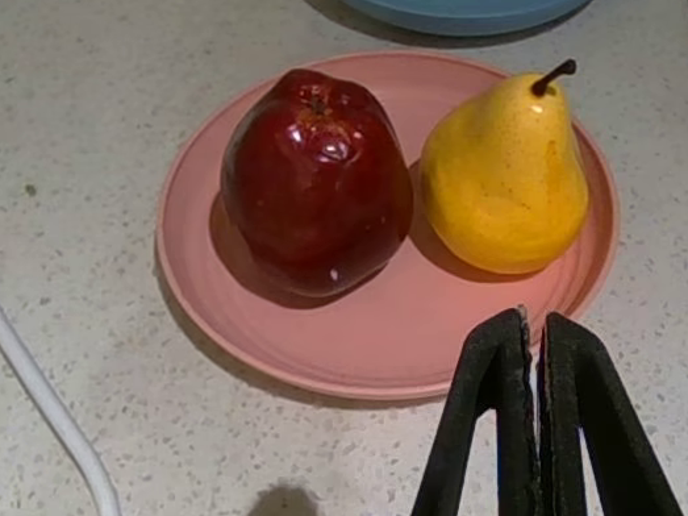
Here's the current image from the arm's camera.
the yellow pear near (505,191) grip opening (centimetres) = 6
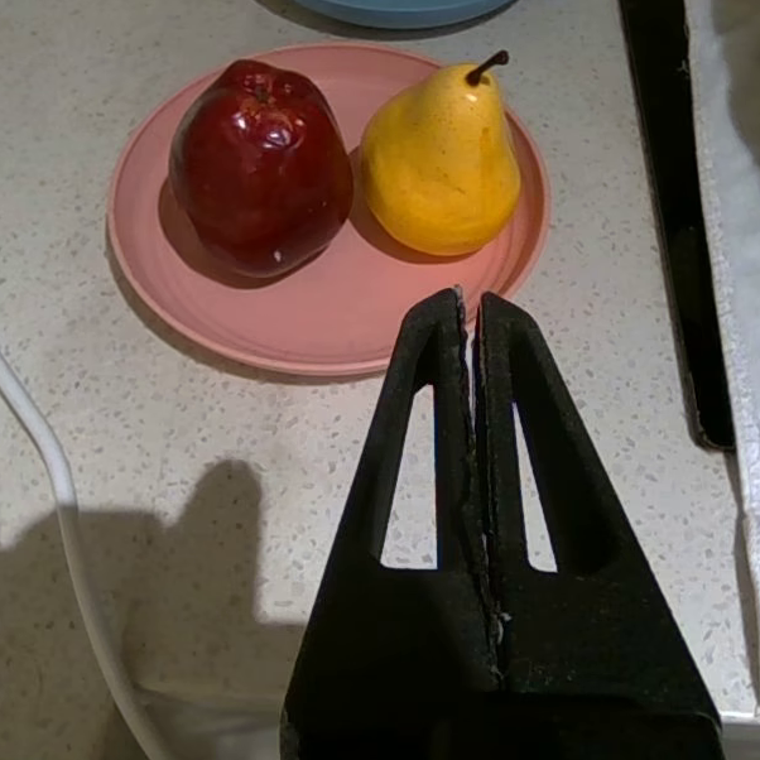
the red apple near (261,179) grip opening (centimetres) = 7
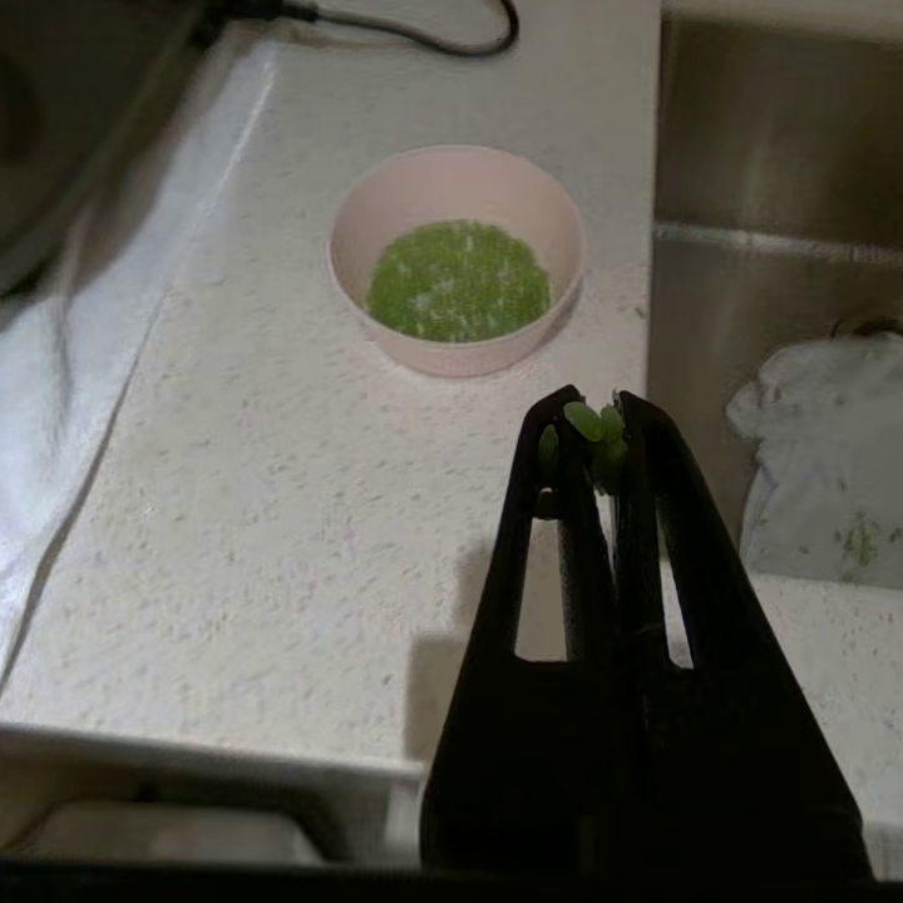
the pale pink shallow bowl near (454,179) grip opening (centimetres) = 12
